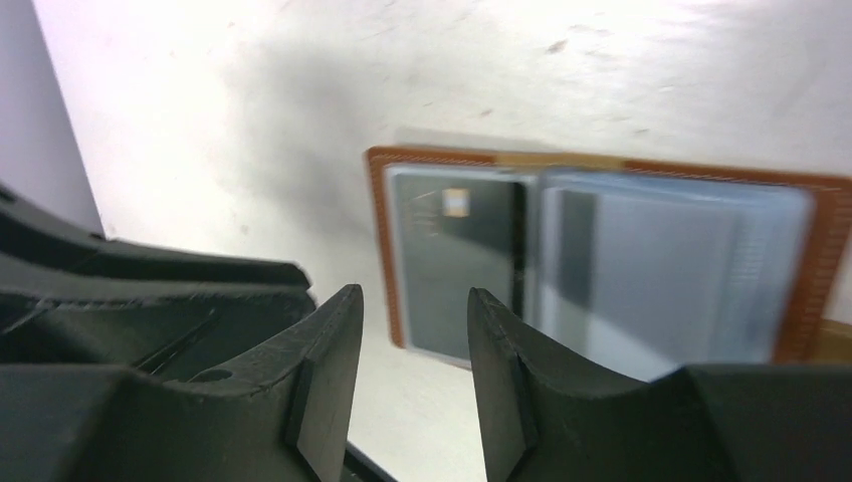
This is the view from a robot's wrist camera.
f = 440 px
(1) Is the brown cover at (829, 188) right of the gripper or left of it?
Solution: The answer is right.
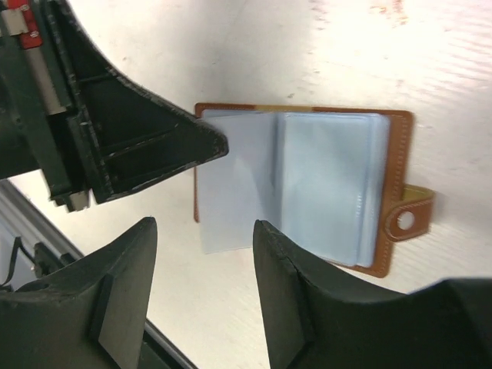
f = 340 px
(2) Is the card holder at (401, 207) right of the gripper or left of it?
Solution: The answer is right.
